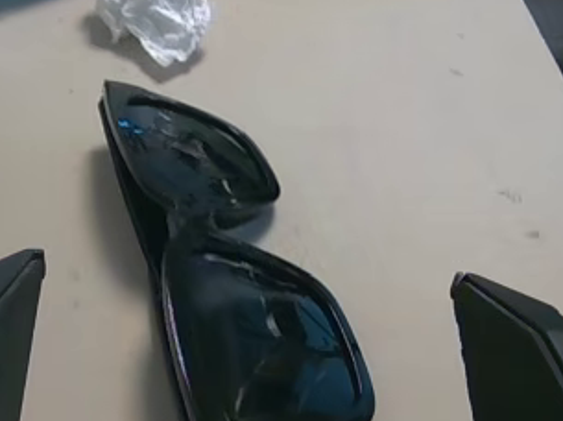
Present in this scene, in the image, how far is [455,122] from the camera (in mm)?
281

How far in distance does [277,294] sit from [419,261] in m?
0.054

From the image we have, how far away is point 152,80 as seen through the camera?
287 mm

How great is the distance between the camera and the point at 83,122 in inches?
10.38

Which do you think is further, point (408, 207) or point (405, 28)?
point (405, 28)

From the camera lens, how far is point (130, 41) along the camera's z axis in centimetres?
30.5

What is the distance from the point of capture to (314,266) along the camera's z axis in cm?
22.2

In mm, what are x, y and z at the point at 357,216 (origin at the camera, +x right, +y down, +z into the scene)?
(23, 2, 240)

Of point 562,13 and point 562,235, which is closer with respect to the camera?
point 562,235

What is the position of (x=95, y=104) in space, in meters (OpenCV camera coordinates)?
(-0.071, -0.040, 0.273)

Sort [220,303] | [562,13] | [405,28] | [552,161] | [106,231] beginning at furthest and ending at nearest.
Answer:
[562,13], [405,28], [552,161], [106,231], [220,303]

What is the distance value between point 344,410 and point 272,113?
0.430ft

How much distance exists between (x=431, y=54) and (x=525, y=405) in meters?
0.232

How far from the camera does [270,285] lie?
19.7 centimetres

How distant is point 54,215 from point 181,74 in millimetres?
91

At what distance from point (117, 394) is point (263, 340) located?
0.041 metres

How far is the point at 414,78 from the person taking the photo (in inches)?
11.83

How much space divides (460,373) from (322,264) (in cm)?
5.1

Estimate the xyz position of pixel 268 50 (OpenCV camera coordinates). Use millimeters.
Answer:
(-6, -66, 308)

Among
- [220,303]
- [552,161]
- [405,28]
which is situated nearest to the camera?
[220,303]

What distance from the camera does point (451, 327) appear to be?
0.210 m

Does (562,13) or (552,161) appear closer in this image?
(552,161)

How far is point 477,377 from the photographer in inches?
4.67
